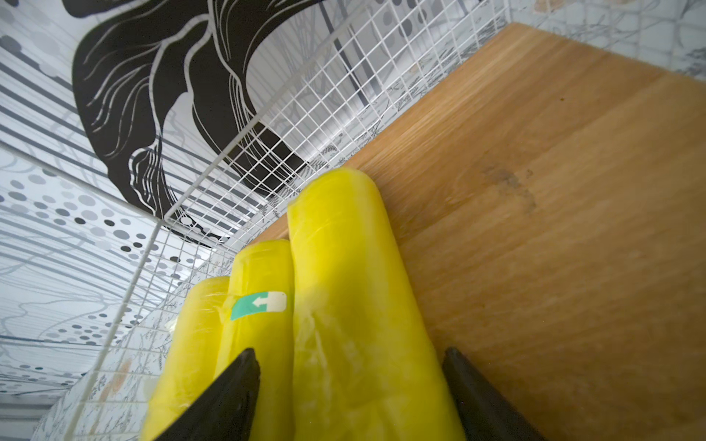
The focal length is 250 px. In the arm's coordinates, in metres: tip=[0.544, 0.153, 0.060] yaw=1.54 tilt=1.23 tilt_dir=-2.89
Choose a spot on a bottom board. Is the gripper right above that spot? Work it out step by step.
Bottom board: pixel (535, 229)
Going straight down, the gripper lands at: (351, 361)
Error right in the image ≈ 0.075 m
Error up in the image ≈ 0.040 m
Image right, in the arm's axes = (cos(yaw), sin(yaw)) = (cos(1.54), sin(1.54)) = (0.031, 1.000)
Image up, in the arm's axes = (-sin(yaw), cos(yaw)) = (-1.000, 0.031)
Move = error right * image right + error up * image up = 0.075 * (0.031, 1.000) + 0.040 * (-1.000, 0.031) = (-0.038, 0.076) m
Target = tip + move = (0.544, 0.153) + (-0.038, 0.076) = (0.506, 0.229) m
Distance to move = sqrt((-0.038)^2 + 0.076^2) = 0.085 m
Lined up (within 0.02 m)? 0.085 >= 0.02, so no
